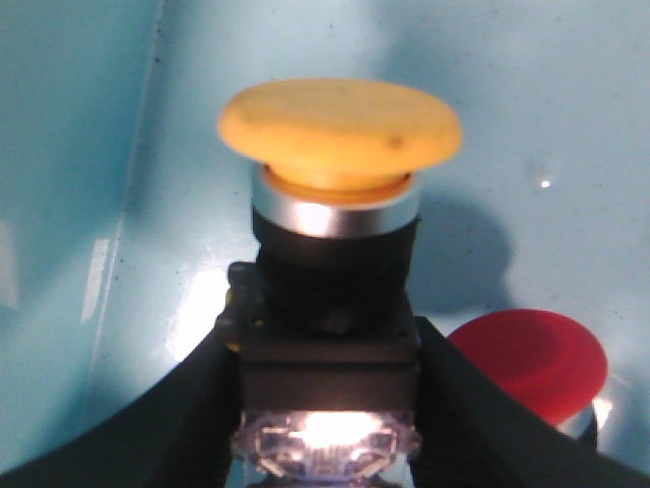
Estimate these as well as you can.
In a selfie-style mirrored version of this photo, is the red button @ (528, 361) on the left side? yes
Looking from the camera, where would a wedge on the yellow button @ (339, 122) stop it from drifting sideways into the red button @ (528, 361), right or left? right
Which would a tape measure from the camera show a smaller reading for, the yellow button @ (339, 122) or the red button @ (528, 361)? the yellow button
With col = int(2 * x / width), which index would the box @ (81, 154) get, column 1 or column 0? column 0
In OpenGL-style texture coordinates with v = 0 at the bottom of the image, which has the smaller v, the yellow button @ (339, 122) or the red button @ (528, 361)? the red button
